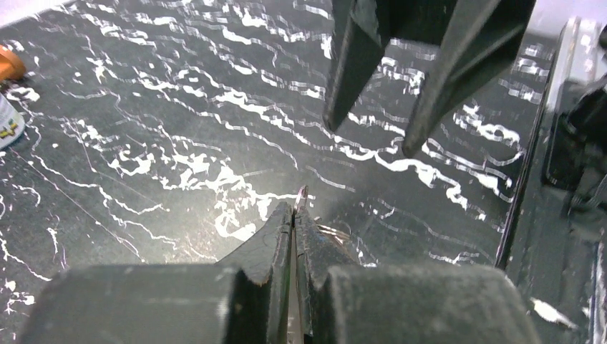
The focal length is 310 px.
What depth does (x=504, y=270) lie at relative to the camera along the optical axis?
9.89 inches

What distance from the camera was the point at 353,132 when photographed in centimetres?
33.9

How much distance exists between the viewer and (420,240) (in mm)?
263

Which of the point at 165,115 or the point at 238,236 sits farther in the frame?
the point at 165,115

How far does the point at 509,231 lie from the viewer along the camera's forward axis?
0.890 ft

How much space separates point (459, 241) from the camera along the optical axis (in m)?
0.263

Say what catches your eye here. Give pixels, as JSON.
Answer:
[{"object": "keyring", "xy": [301, 194]}]

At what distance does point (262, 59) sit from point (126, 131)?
0.196 meters

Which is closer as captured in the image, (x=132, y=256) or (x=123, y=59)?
(x=132, y=256)

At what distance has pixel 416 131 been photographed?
0.461 ft

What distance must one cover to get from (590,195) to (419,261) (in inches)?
7.36

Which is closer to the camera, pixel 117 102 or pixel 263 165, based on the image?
pixel 263 165

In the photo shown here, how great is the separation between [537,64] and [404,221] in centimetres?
35.4

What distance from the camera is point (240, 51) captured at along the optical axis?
0.430 meters

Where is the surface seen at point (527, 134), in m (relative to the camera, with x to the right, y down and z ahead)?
(0.260, -0.046, 0.345)

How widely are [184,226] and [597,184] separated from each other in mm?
388

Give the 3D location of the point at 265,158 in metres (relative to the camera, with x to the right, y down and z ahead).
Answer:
(-0.032, -0.017, 0.314)

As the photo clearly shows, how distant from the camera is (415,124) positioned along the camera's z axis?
14.0 cm
